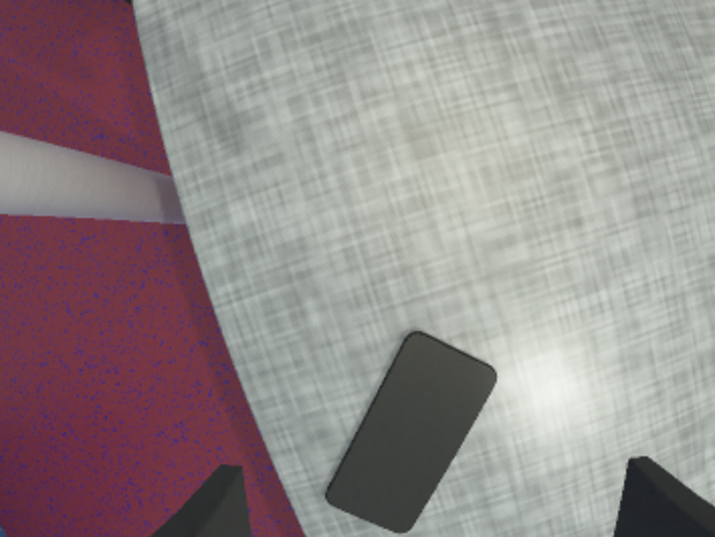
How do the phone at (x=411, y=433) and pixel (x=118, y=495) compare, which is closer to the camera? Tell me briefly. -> The phone at (x=411, y=433) is nearer the lens.
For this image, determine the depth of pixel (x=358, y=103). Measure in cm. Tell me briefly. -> It's 36.9 centimeters away.
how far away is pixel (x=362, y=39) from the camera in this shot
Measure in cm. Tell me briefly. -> Around 36.6 centimeters.
